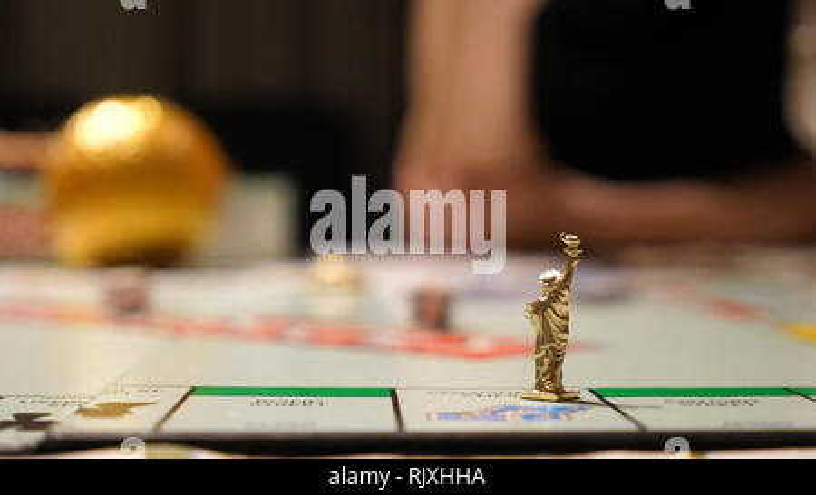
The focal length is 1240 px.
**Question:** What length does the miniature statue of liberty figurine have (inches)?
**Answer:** about 1.4 inches

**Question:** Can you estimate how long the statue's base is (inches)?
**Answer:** about 0.5 inches

